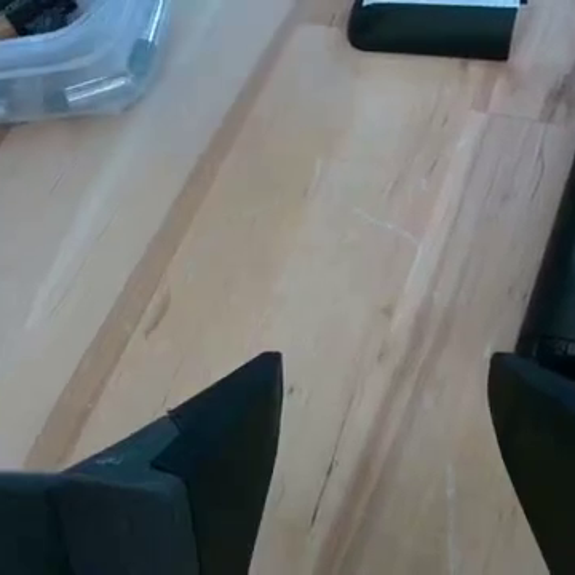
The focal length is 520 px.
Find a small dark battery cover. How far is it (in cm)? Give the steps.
Pixel: (460, 29)
Edges: (348, 30), (513, 30)
Apparent size = 513 − 348 = 165 px
True size ≈ 6.8 cm
Distance = focal length × true size / apparent size = 520 × 6.8 / 165 = 21.4 cm
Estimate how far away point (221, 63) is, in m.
0.238
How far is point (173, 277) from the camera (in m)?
0.197
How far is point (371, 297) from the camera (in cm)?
17.8
